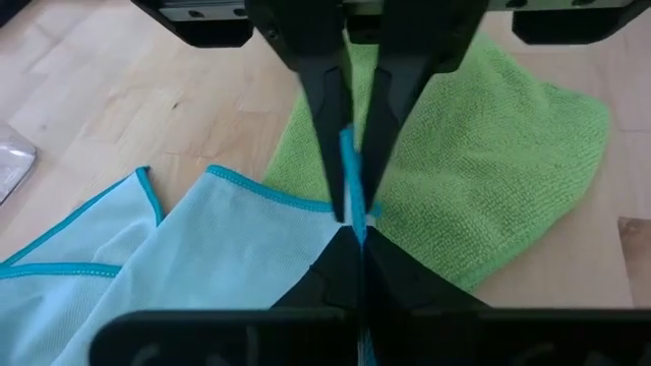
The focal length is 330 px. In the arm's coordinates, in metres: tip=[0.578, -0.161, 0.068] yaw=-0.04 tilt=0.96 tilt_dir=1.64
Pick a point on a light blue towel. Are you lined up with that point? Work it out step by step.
Light blue towel: pixel (231, 249)
Spot straight below the gripper: (368, 296)
Error right in the image ≈ -0.069 m
Error up in the image ≈ 0.022 m
Image right, in the arm's axes = (cos(yaw), sin(yaw)) = (cos(-0.04), sin(-0.04)) = (0.999, -0.040)
Image up, in the arm's axes = (-sin(yaw), cos(yaw)) = (0.040, 0.999)
Move = error right × image right + error up × image up = -0.069 × (0.999, -0.040) + 0.022 × (0.040, 0.999) = (-0.068, 0.025) m
Target = tip + move = (0.578, -0.161) + (-0.068, 0.025) = (0.510, -0.136) m
Distance to move = √((-0.068)² + 0.025²) = 0.072 m
Lined up (within 0.02 m)? 0.072 ≥ 0.02, so no
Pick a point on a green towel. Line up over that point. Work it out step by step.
Green towel: pixel (498, 151)
Spot straight below the gripper: (368, 296)
Error right in the image ≈ 0.073 m
Error up in the image ≈ 0.063 m
Image right, in the arm's axes = (cos(yaw), sin(yaw)) = (cos(-0.04), sin(-0.04)) = (0.999, -0.040)
Image up, in the arm's axes = (-sin(yaw), cos(yaw)) = (0.040, 0.999)
Move = error right × image right + error up × image up = 0.073 × (0.999, -0.040) + 0.063 × (0.040, 0.999) = (0.075, 0.060) m
Target = tip + move = (0.578, -0.161) + (0.075, 0.060) = (0.653, -0.101) m
Distance to move = √(0.075² + 0.060²) = 0.096 m
Lined up to begin with (within 0.02 m)? 0.096 ≥ 0.02, so no
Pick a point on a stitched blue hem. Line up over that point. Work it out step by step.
Stitched blue hem: pixel (39, 268)
Spot straight below the gripper: (368, 296)
Error right in the image ≈ -0.190 m
Error up in the image ≈ 0.020 m
Image right, in the arm's axes = (cos(yaw), sin(yaw)) = (cos(-0.04), sin(-0.04)) = (0.999, -0.040)
Image up, in the arm's axes = (-sin(yaw), cos(yaw)) = (0.040, 0.999)
Move = error right × image right + error up × image up = -0.190 × (0.999, -0.040) + 0.020 × (0.040, 0.999) = (-0.189, 0.028) m
Target = tip + move = (0.578, -0.161) + (-0.189, 0.028) = (0.389, -0.133) m
Distance to move = √((-0.189)² + 0.028²) = 0.191 m
Lined up to begin with (within 0.02 m)? 0.191 ≥ 0.02, so no
